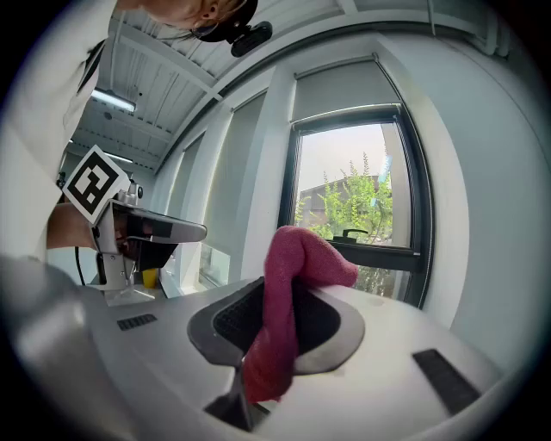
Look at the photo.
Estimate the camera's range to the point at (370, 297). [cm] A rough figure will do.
6
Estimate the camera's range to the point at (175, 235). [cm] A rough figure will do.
14
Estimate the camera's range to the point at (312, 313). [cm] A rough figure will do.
7
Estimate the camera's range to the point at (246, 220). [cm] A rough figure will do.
56
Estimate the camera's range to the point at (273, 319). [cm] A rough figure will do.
9
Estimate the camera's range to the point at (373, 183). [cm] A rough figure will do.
65
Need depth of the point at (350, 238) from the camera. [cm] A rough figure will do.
61
